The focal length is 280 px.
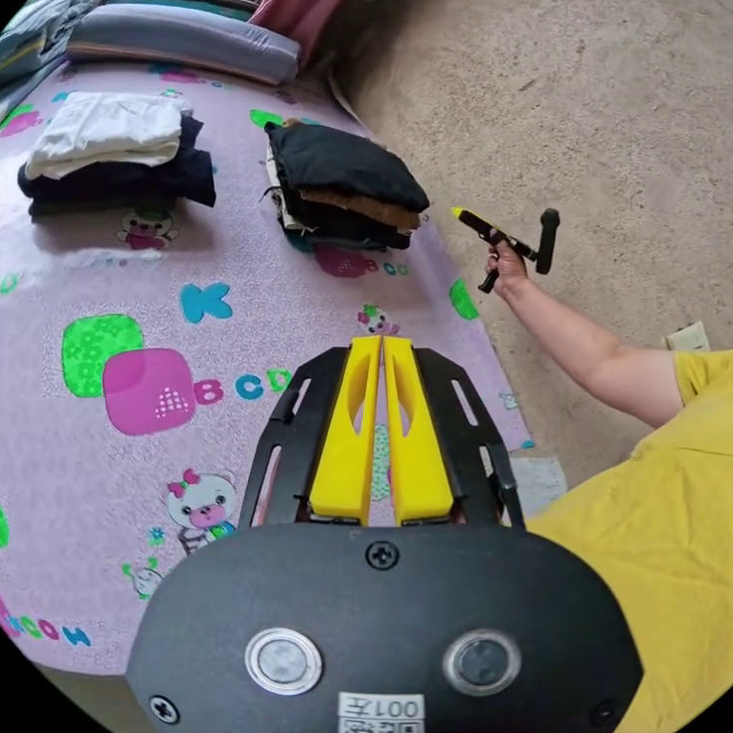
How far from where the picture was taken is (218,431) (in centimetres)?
31.7

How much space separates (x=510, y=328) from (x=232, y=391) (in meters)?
0.589

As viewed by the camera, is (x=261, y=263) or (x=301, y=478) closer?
(x=301, y=478)

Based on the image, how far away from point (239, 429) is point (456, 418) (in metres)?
0.319

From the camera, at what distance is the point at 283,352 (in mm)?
409

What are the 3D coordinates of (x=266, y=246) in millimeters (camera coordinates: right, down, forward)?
(-181, -207, 452)

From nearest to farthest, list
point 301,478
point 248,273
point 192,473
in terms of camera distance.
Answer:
1. point 301,478
2. point 192,473
3. point 248,273

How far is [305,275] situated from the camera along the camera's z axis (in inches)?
19.09

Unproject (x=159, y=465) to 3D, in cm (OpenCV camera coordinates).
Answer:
(-23.7, 11.6, 26.1)

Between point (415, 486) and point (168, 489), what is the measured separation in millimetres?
323

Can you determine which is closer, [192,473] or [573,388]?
[192,473]

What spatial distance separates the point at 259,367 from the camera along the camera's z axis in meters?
0.379

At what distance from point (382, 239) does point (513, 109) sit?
0.500m

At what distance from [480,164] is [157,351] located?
2.544 ft

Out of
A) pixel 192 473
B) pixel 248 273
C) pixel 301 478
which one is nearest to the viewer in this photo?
pixel 301 478

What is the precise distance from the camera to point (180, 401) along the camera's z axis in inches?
11.84

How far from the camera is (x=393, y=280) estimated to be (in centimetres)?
63.5

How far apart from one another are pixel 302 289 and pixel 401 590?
0.477 metres

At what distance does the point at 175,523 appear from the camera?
24.8 cm

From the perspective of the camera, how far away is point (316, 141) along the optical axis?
1.267 feet

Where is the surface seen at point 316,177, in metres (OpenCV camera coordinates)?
(-0.080, -0.277, 0.354)

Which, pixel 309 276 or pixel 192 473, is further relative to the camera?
pixel 309 276

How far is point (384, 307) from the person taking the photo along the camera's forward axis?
58.2 centimetres
